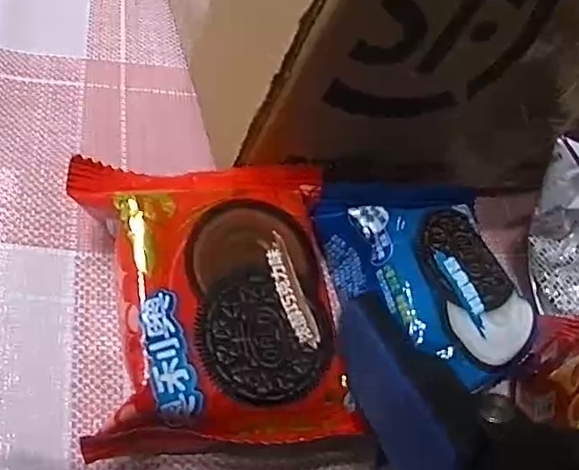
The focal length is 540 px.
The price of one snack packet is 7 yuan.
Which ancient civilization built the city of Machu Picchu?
The Inca civilization
distance camera the spot at (375,152)
Measure in cm. Just the number.
20.4
Distance of the spot at (31,459) from the lens (cm)? Just the number.
14.8
I want to know how far the spot at (174,216) is from the camera. Measure in cm. Just the number.
16.2
Could you estimate how far the point seen at (225,316) is from the camera (cm)? Just the number.
15.4
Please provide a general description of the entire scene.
Packaged snacks, including a red packet and a blue packet that both picture dark sandwich cookies, lie on a pink and white cloth. A brown cardboard box with black markings stands behind them, and a dark blue gripper part extends into view from the bottom. Parts of other shiny packages are visible at the right edge.
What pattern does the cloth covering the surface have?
A pink and white checked pattern
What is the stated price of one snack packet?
The stated price of one snack packet is 7 yuan.
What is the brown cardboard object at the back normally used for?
Packing, storing or shipping goods
